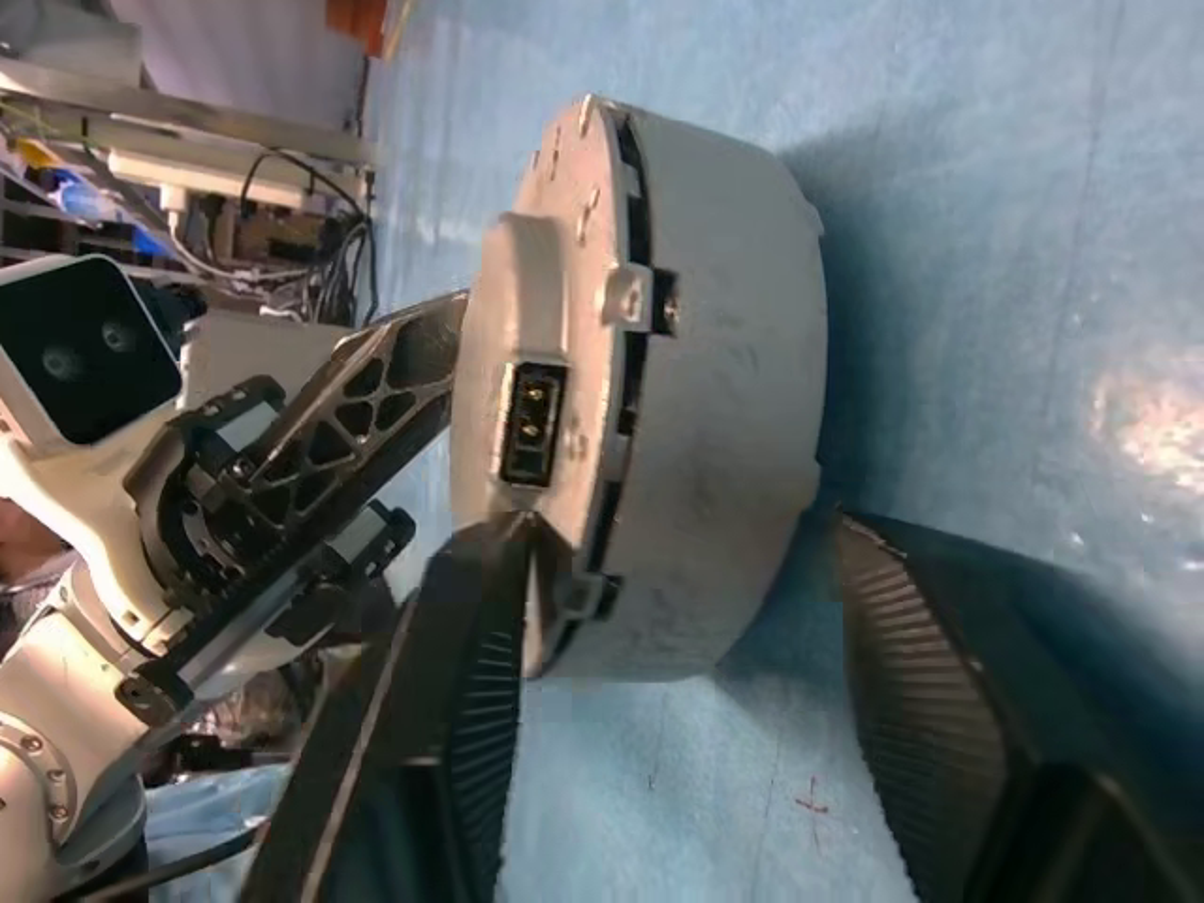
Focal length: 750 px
the small socket tip-to-tip length	1.7 centimeters
